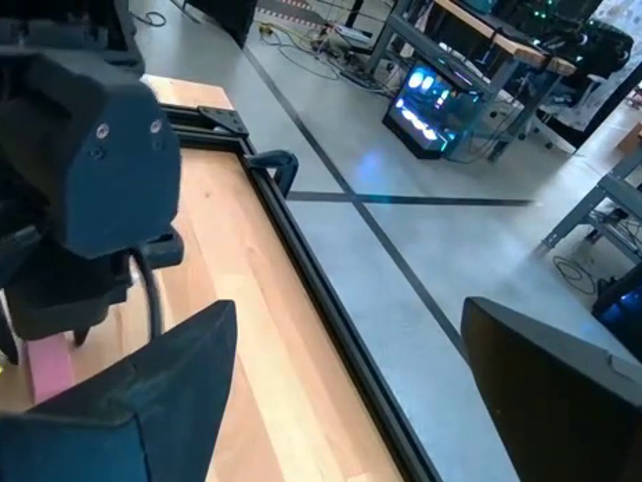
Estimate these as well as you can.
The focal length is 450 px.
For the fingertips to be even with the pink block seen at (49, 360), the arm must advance 17.6 cm.
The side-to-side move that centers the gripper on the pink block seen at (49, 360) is 19.3 cm left.
